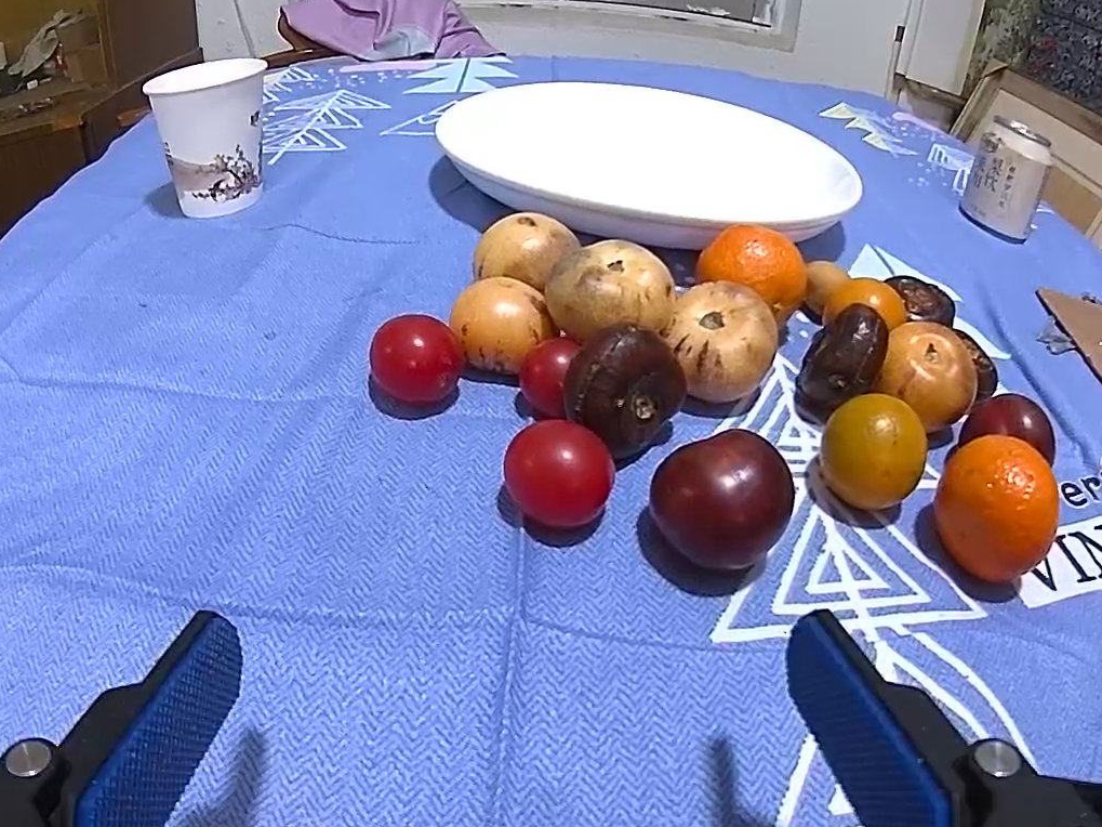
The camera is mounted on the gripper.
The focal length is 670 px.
### If the picture were rotated 90 degrees to the left, would the tan round fruit located at [609, 284] sit above or below the paper cup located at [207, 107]?
above

### After the wrist spins the camera half a turn around its viewing axis, where would the paper cup be relative to the red tomato located at [555, 464]: left or right?
right

### If you scatter-plot the objects' pixel coordinates on matplotlib's default y-up axes without inverting them, which of the paper cup or the tan round fruit located at [609, 284] is plotted lower?
the paper cup

### Reading the image from its top edge downward, does the tan round fruit located at [609, 284] come after the red tomato located at [555, 464]?
no

